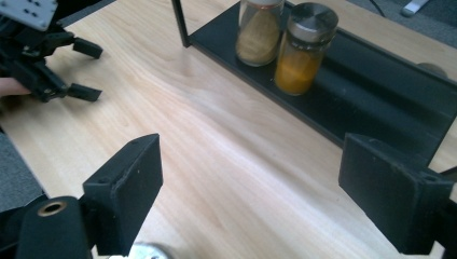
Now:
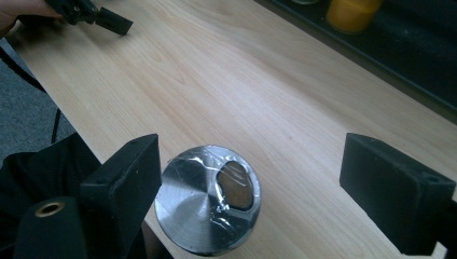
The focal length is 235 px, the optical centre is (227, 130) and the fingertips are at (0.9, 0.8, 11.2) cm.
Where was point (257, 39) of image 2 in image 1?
[213, 100]
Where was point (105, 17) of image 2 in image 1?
[75, 91]
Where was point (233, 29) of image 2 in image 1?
[193, 91]
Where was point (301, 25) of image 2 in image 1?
[253, 85]
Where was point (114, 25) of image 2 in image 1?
[84, 96]
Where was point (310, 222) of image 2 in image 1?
out of view
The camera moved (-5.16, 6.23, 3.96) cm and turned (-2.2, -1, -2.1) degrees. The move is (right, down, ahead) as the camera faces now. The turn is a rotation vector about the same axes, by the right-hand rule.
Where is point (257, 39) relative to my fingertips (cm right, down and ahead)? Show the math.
Same point in image 1: (213, 100)
Lens distortion: small
Corrected for the turn = (213, 100) rotated by (2.2, 1, 2.1) degrees = (218, 90)
Disparity in y = 90 - 39 = 51 px
Pixels from centre = 90 - 130 = -40 px
Depth = (focal length * move down - pixels from centre * move ahead) / disparity = (235 * 6.23 - (-40) * 3.96) / 51 = (1464.05 - (-158.4)) / 51 = 1622.45 / 51 = 31.8 cm
Right of the camera = (x - centre x) * depth / focal length = (257 - 227) * 31.8 / 235 = 4.1 cm
Down from the camera = (y - centre y) * depth / focal length = (39 - 130) * 31.8 / 235 = -12.3 cm
From the fingertips = (right, down, depth) - fingertips = (4.1, -12.3, 31.8) - (0.9, 0.8, 11.2) = (3.2, -13.1, 20.6) cm
Between the fingers? no
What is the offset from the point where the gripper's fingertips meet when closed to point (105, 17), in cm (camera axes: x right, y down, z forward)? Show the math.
Same point in image 1: (75, 91)
Lens distortion: small
Corrected for the turn = (75, 91) rotated by (2.2, 1, 2.1) degrees = (81, 77)
Disparity in y = 77 - 17 = 60 px
Pixels from centre = 77 - 130 = -53 px
Depth = (focal length * move down - pixels from centre * move ahead) / disparity = (235 * 6.23 - (-53) * 3.96) / 60 = (1464.05 - (-209.88)) / 60 = 1673.93 / 60 = 27.9 cm
Right of the camera ≈ -14.8 cm
Down from the camera ≈ -13.5 cm
From the fingertips = (right, down, depth) - fingertips = (-14.8, -13.5, 27.9) - (0.9, 0.8, 11.2) = (-15.7, -14.3, 16.7) cm
Between the fingers? no
